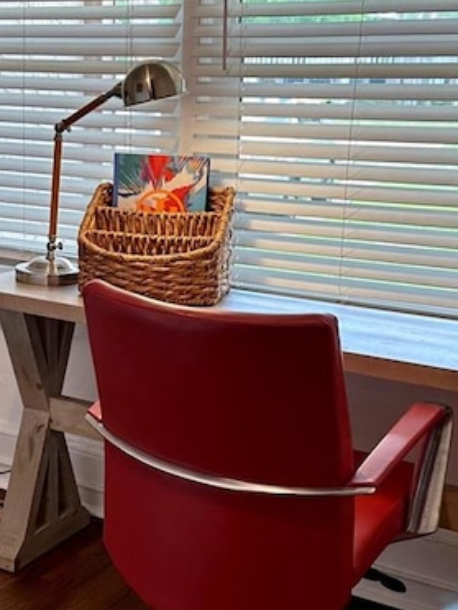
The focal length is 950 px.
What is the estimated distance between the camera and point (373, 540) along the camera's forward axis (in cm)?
171

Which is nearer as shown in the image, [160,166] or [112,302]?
[112,302]

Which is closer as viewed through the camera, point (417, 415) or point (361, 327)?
point (417, 415)

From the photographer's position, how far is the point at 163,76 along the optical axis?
217cm

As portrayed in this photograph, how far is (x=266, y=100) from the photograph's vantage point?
7.85 feet

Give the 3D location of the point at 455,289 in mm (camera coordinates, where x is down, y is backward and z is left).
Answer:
(-37, -2235, -525)

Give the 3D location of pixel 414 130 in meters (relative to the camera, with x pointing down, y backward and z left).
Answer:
(-0.41, -2.23, -0.43)

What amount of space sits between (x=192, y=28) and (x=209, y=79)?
0.14 metres

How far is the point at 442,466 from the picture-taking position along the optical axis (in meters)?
1.75

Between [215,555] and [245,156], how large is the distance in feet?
3.81

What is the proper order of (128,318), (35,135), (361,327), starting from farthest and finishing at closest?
(35,135) > (361,327) > (128,318)

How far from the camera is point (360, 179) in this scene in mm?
2302

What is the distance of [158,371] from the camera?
153 centimetres

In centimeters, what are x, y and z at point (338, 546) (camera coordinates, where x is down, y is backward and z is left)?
(41, -161, -18)

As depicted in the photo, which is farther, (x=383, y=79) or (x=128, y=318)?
(x=383, y=79)

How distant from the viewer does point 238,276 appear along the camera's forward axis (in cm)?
251

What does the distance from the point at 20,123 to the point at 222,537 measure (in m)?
1.61

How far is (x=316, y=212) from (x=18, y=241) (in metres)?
0.97

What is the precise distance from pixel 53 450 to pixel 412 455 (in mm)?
971

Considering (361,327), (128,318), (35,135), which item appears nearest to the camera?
(128,318)

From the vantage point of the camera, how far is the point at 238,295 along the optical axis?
2382 millimetres

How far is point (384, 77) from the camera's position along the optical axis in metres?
2.24

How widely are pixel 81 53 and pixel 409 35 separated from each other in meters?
0.94
